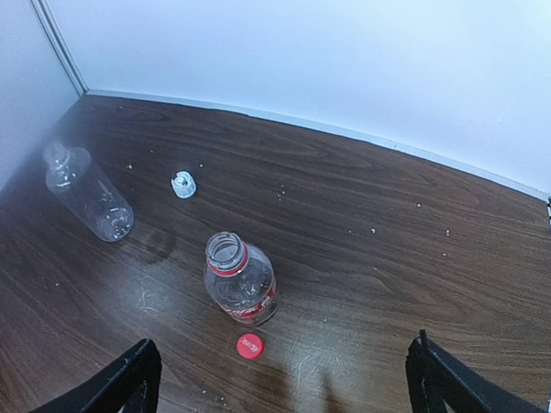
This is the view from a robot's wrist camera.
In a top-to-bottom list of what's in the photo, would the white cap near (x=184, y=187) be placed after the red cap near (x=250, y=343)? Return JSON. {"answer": "no"}
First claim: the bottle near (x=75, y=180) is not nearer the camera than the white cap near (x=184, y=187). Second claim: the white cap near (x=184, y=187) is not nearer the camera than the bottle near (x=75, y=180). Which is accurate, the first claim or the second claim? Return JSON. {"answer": "the second claim"}
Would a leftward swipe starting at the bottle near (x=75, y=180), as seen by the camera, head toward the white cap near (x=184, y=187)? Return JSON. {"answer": "no"}
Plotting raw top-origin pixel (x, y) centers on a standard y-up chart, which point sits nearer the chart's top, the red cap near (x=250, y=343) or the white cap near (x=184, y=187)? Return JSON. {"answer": "the red cap"}
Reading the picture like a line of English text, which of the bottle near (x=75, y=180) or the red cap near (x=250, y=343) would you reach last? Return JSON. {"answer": "the red cap"}
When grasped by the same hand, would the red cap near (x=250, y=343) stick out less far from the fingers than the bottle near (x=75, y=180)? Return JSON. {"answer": "yes"}
